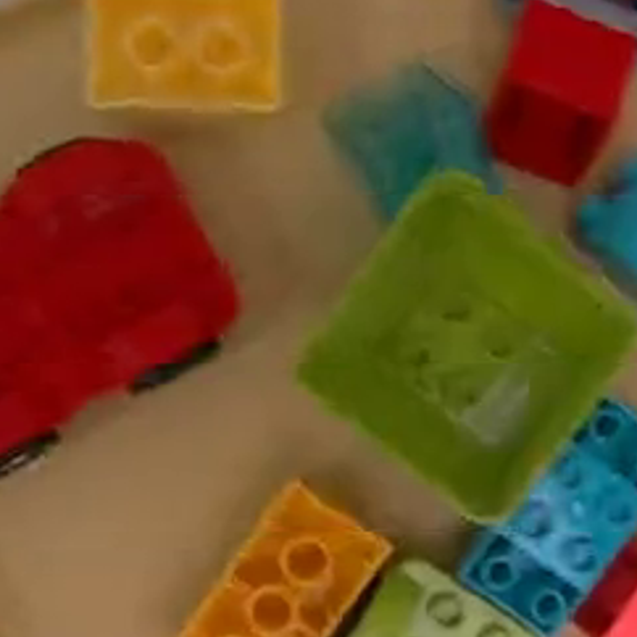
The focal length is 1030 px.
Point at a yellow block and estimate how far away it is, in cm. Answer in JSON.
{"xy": [185, 46], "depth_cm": 25.8}
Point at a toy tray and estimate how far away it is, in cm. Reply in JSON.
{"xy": [80, 580], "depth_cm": 28.6}
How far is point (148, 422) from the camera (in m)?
0.284
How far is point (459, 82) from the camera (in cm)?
28.5
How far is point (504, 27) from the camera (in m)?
0.286
